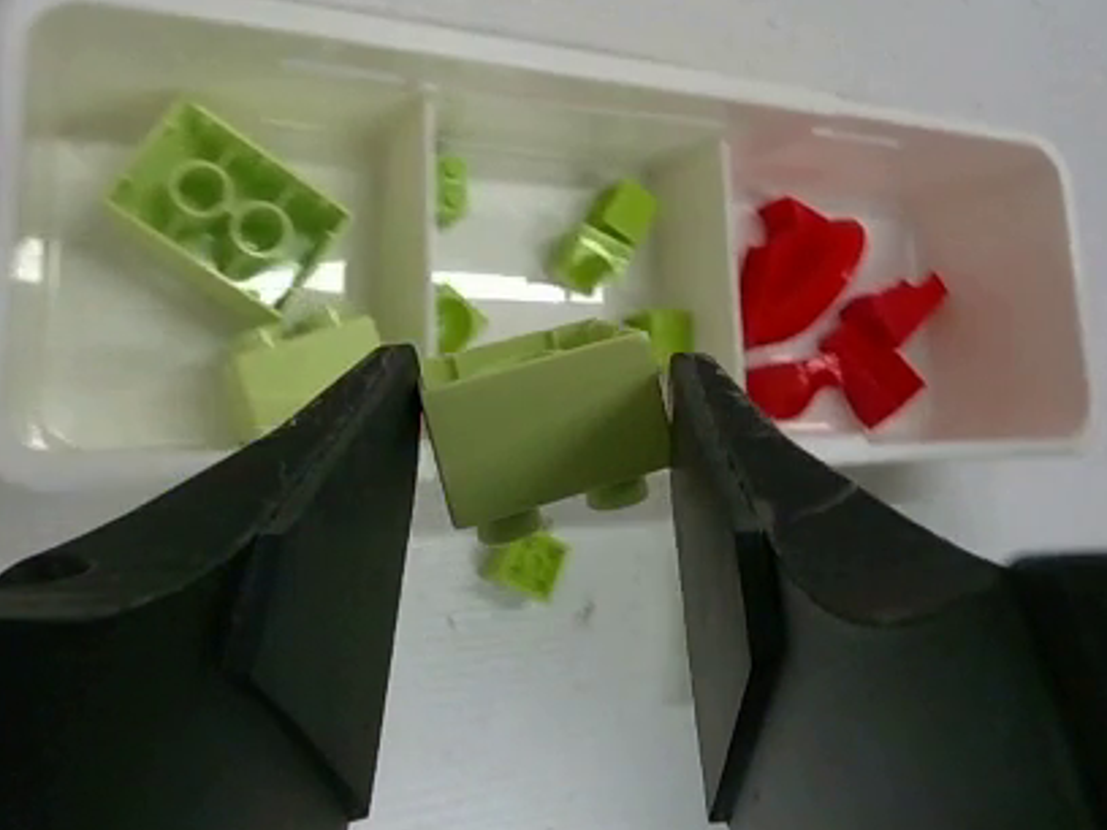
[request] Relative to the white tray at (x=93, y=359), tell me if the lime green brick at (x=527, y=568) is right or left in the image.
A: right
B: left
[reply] A: right
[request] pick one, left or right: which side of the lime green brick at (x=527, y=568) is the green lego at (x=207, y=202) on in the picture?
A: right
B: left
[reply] B: left
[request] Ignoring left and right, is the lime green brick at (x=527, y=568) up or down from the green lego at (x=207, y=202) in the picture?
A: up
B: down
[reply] B: down
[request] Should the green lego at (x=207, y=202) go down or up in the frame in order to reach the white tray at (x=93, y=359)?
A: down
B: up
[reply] A: down
